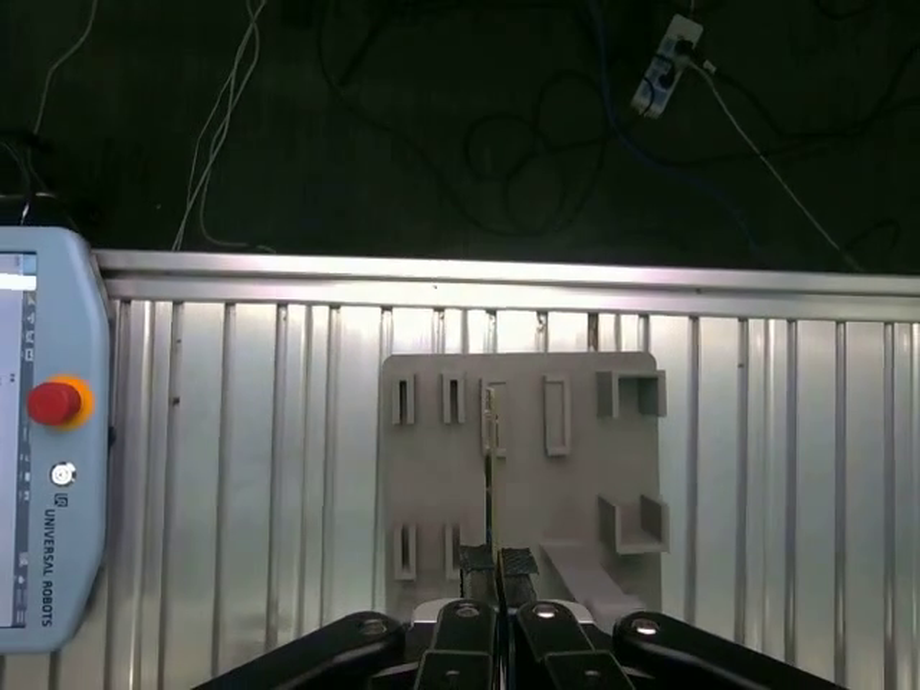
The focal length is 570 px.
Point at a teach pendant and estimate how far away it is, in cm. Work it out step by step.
Pixel: (51, 460)
Edge pixels: (55, 227), (55, 649)
Size in the image = 649 - 227 = 422 px
Physical size ≈ 29.2 cm
Distance from the camera = focal length × physical size / size in the image = 570 × 29.2 / 422 = 39.4 cm
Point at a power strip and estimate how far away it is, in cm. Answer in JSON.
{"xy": [664, 79], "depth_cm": 128.9}
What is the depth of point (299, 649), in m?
0.097
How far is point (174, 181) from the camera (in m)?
1.264
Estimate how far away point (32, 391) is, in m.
0.371
